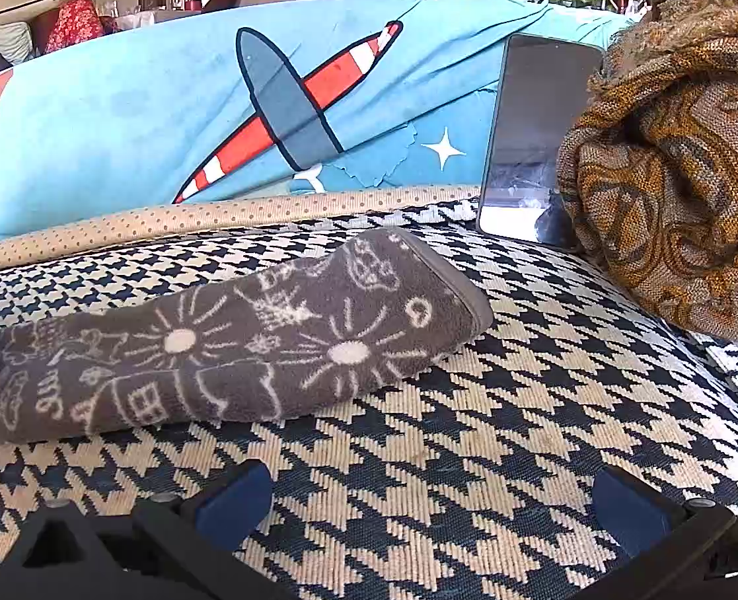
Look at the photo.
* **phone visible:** 1
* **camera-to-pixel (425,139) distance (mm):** 346
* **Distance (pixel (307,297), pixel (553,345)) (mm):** 110
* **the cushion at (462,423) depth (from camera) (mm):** 165
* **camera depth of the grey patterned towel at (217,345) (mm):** 203
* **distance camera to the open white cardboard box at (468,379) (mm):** open white cardboard box not found
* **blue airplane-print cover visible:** 1
